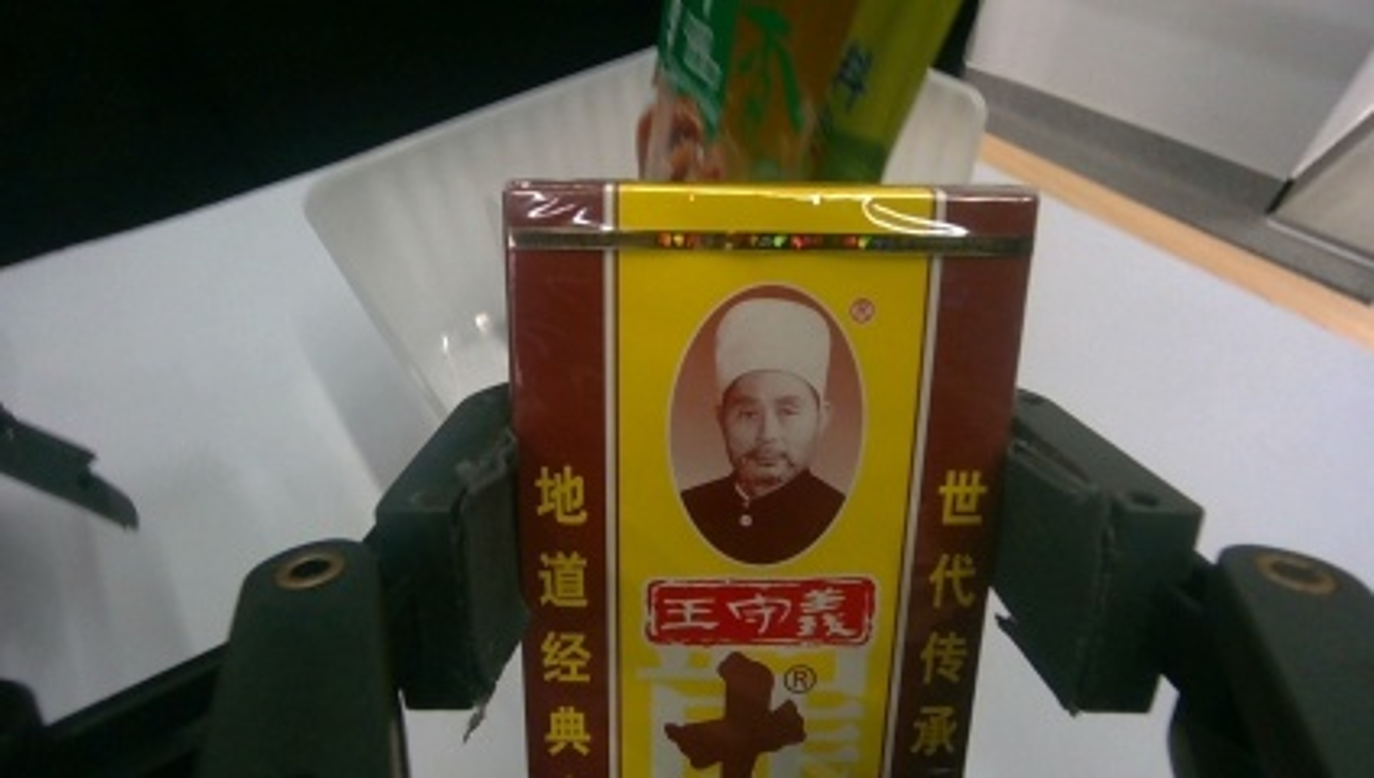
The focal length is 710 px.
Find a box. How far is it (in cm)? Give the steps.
Pixel: (766, 332)
Edge pixels: (520, 479), (996, 479)
Size in pixels = 996 − 520 = 476 px
Real size ≈ 5.5 cm
Depth = focal length × real size ÷ size in pixels = 710 × 5.5 ÷ 476 = 8.2 cm
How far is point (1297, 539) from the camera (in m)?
0.24
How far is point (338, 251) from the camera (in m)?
0.24
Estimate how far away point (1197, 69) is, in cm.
138.9
